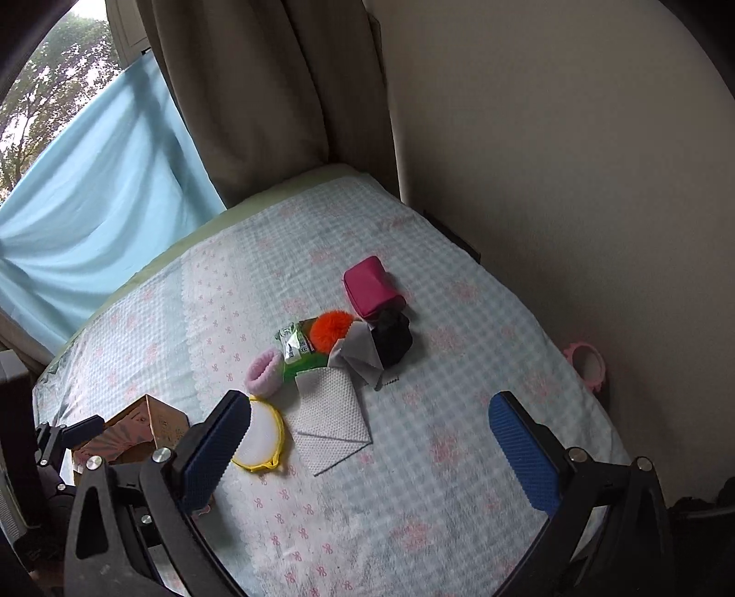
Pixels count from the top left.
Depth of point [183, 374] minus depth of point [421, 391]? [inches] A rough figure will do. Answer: roughly 3 inches
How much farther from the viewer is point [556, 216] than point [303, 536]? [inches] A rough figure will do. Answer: roughly 5 inches
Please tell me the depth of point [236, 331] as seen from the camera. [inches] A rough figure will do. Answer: roughly 19 inches
